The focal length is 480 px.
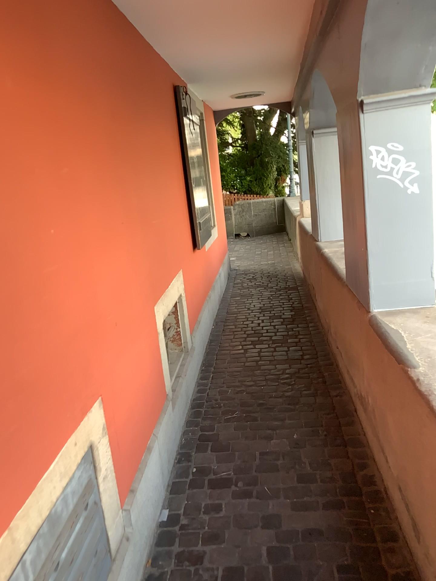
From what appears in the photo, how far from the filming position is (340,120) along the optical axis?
228 centimetres

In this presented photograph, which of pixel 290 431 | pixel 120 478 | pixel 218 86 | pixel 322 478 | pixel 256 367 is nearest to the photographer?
pixel 120 478

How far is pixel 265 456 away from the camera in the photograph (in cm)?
244

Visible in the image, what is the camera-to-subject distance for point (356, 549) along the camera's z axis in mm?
1811

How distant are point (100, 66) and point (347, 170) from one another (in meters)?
1.15

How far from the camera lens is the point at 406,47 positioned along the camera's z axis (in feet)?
5.93

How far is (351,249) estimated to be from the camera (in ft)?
7.69

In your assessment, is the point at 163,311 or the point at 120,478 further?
the point at 163,311

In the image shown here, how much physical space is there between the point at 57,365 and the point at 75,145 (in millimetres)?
729

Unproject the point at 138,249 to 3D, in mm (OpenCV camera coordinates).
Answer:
(-383, -187, 2311)

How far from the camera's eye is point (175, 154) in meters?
3.41

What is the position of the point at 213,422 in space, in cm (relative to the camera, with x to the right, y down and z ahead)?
(-3, 78, 283)

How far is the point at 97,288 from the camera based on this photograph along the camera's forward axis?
1.67 m

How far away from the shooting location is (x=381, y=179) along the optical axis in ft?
6.83

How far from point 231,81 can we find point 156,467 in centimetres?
345

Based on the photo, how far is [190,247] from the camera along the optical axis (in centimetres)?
385

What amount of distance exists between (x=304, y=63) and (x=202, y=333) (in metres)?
2.40

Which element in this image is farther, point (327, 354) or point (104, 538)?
point (327, 354)

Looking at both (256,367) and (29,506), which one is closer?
(29,506)

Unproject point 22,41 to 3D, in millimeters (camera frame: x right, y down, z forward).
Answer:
(-517, -653, 1275)

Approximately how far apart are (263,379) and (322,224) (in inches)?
65.3

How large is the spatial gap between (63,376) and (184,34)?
7.34 ft

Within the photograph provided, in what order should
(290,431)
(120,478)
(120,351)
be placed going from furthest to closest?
(290,431) > (120,351) > (120,478)
